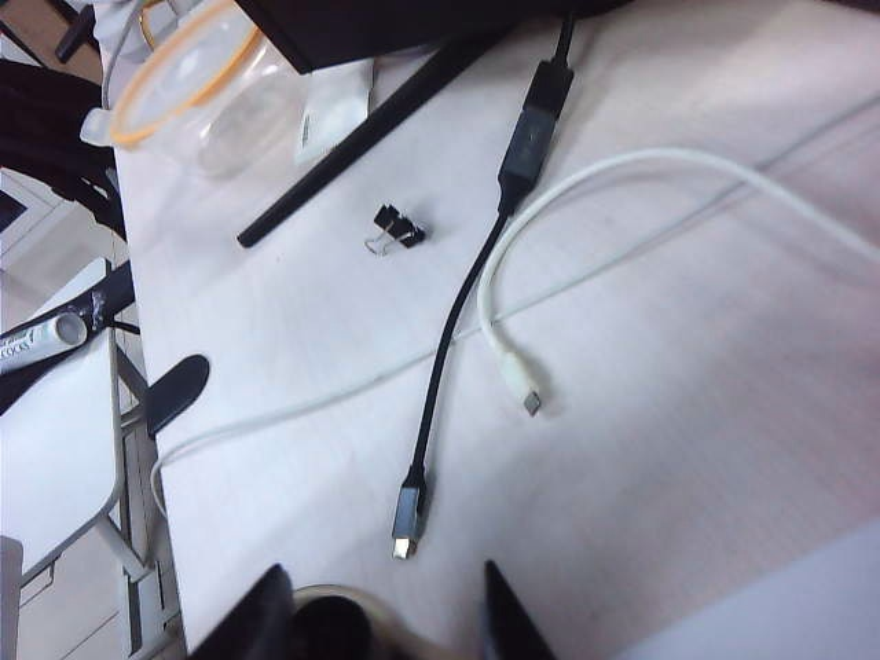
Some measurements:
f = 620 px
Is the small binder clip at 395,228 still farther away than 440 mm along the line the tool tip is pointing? no
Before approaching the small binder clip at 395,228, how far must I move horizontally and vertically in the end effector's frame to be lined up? 25 mm left, then 51 mm down
